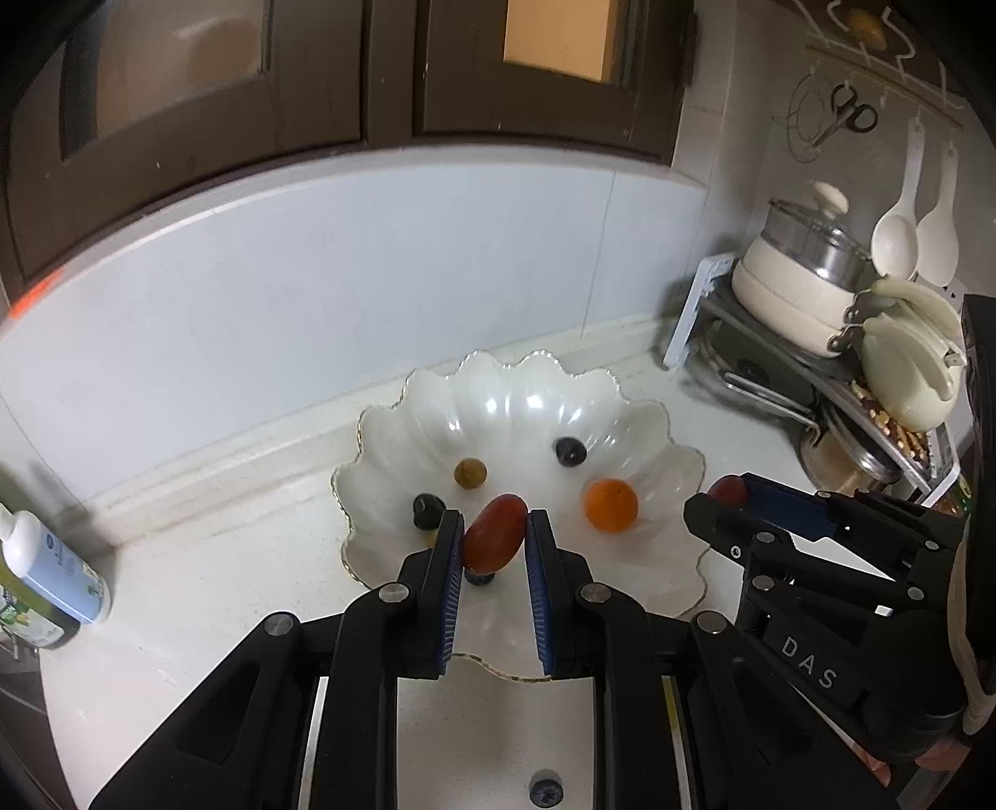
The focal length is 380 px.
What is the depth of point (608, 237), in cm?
35.6
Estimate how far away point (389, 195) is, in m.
0.23
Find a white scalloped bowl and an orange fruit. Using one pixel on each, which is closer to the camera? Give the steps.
White scalloped bowl: at (499, 414), depth ≈ 36.5 cm
Orange fruit: at (610, 499), depth ≈ 29.2 cm
Comparison: 29.2 < 36.5
Closer: orange fruit
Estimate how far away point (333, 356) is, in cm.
29.1
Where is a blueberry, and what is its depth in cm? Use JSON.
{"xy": [427, 505], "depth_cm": 28.8}
